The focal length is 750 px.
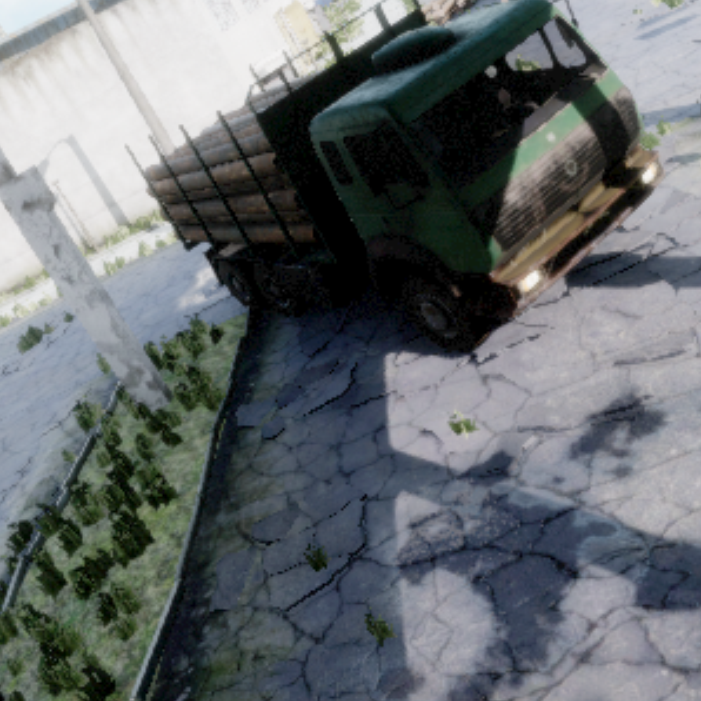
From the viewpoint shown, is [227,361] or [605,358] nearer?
[605,358]

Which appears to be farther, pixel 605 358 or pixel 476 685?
pixel 605 358

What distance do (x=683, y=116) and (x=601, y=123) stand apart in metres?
5.52

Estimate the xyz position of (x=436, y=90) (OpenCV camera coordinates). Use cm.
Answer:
(91, -296, 853)

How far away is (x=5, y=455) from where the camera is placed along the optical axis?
1505cm

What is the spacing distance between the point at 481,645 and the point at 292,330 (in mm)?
7738

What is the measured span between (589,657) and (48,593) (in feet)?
22.8

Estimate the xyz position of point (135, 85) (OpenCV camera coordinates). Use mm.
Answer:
(-6487, -7999, 21087)

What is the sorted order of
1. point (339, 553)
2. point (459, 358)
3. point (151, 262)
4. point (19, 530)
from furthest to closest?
point (151, 262) > point (19, 530) > point (459, 358) > point (339, 553)

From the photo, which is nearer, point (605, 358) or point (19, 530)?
point (605, 358)

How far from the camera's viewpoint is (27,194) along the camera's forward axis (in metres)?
11.5

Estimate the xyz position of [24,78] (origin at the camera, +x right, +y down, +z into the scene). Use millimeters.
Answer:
(-12499, -10451, 26069)

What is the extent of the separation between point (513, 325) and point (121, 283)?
15.3m

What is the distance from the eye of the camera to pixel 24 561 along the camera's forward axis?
10936 millimetres

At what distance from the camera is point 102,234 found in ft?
96.0

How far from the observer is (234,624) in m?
8.24

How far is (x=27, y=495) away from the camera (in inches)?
512

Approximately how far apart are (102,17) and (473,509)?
24.0 m

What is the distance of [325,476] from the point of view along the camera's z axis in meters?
9.71

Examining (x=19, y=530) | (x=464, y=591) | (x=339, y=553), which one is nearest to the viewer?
(x=464, y=591)

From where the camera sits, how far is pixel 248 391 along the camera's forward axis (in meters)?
12.6

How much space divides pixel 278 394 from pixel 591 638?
620 cm

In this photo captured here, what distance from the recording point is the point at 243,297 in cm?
1548
